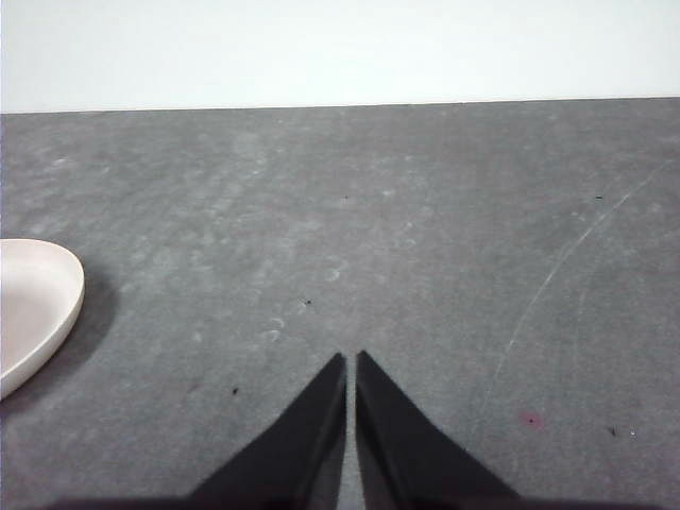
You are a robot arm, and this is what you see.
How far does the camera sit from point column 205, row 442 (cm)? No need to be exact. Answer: 24 centimetres
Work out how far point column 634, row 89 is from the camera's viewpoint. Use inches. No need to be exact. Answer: 26 inches
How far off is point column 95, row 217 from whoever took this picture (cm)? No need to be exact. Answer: 46 centimetres
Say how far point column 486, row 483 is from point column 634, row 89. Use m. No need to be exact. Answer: 0.73 metres
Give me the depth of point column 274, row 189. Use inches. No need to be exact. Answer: 19 inches
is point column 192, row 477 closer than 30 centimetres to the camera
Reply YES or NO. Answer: YES
